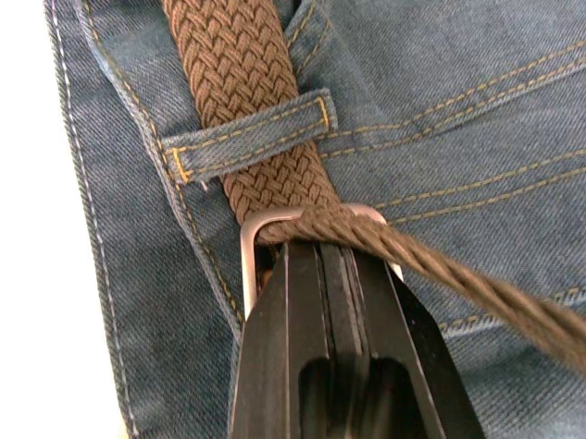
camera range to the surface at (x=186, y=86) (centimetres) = 10.1
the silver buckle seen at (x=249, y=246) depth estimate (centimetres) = 8.8
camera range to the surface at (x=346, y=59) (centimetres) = 11.2
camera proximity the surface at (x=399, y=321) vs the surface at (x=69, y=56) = surface at (x=399, y=321)
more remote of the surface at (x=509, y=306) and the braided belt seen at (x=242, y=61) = braided belt seen at (x=242, y=61)
